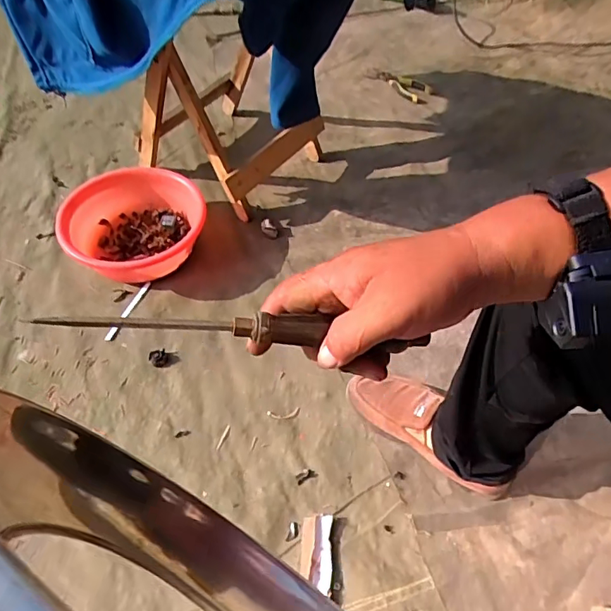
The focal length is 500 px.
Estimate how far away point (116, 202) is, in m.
0.893
